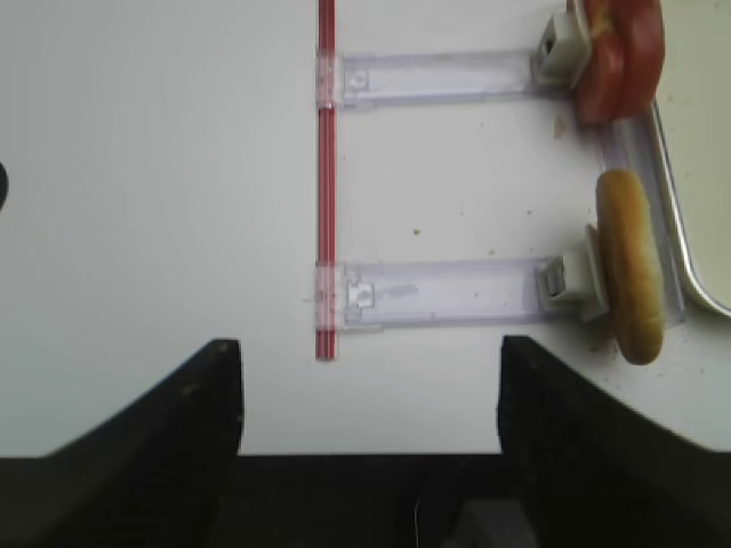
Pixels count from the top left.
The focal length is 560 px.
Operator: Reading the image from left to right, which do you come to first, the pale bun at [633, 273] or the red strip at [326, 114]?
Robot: the red strip
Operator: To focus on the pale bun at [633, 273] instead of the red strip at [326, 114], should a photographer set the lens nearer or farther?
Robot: nearer
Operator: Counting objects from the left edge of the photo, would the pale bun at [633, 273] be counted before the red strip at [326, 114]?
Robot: no
